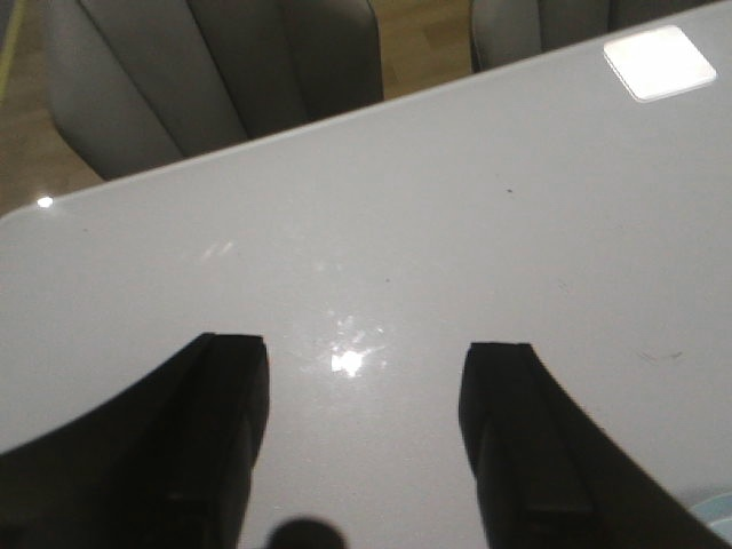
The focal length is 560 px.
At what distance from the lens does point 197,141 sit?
0.947 m

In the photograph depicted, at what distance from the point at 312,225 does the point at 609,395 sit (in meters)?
0.332

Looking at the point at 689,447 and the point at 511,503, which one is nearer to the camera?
the point at 511,503

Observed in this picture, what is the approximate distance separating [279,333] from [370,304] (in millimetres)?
93

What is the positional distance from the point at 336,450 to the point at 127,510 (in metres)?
0.432

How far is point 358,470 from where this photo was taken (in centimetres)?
46.5

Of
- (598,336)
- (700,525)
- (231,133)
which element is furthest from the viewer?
(231,133)

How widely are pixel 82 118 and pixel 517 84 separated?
1.928 ft

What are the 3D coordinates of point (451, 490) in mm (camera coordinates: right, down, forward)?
(66, 190, 445)

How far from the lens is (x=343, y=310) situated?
1.805ft

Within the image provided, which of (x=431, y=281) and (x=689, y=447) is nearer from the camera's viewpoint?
(x=689, y=447)

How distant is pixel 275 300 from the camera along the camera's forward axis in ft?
1.874

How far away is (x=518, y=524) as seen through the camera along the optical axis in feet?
0.240

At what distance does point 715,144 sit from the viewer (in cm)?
58.0

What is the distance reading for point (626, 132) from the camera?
0.609m

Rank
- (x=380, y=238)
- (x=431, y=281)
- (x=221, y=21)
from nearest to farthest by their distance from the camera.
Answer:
1. (x=431, y=281)
2. (x=380, y=238)
3. (x=221, y=21)

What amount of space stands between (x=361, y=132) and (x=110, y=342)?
36.3 centimetres

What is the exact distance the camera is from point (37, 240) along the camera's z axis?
2.212 ft

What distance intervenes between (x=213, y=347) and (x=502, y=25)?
74.0 centimetres

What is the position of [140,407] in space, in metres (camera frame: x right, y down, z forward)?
(-0.033, 0.023, 0.083)

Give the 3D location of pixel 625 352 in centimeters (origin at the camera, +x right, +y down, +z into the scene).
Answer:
(21.9, 8.8, 48.0)

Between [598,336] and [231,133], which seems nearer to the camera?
[598,336]

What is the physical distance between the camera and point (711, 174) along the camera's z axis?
0.562m
